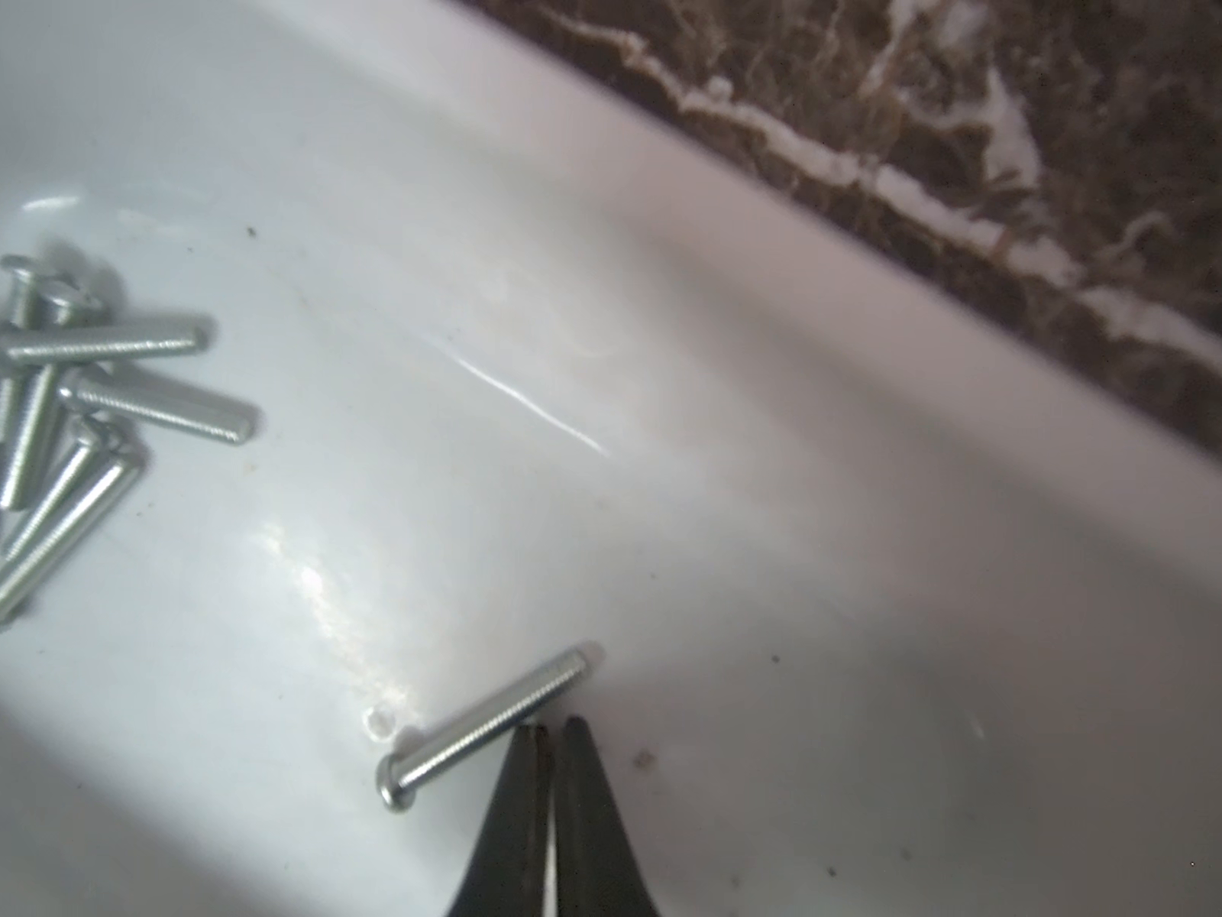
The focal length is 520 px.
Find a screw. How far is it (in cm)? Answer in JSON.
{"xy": [404, 772], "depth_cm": 9.9}
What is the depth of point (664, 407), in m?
0.10
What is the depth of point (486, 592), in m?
0.10
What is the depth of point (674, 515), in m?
0.09
